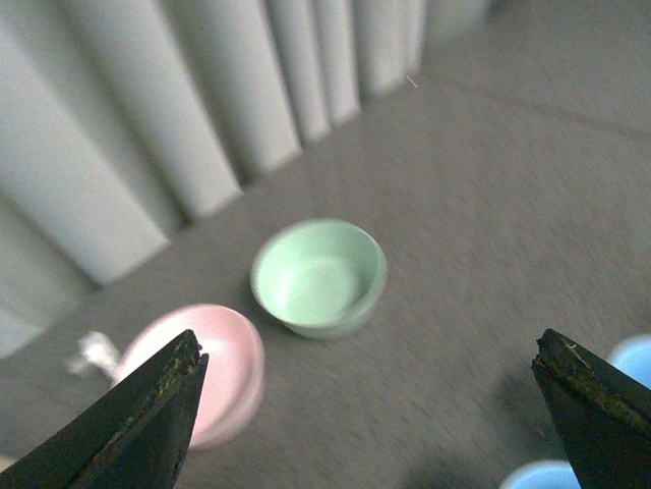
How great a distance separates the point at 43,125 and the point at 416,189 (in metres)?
0.382

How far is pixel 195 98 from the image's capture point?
1.373ft

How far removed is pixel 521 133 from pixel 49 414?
0.618 metres

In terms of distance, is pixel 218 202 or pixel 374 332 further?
pixel 218 202

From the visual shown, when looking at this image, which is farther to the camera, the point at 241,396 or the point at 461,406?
the point at 241,396

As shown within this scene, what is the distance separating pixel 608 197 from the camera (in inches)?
17.30

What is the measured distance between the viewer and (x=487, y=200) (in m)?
0.463

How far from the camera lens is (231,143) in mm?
509

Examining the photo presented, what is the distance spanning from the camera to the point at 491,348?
0.345 metres

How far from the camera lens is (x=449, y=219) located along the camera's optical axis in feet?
1.484

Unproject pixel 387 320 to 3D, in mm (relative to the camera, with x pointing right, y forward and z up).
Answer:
(58, 378, -65)

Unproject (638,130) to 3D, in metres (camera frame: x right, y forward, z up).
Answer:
(0.393, 0.505, 0.150)

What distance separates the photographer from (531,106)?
57.4 cm

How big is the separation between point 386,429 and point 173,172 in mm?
349

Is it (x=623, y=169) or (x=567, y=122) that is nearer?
(x=623, y=169)

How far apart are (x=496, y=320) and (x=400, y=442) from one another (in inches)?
5.48

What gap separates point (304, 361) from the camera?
0.362m
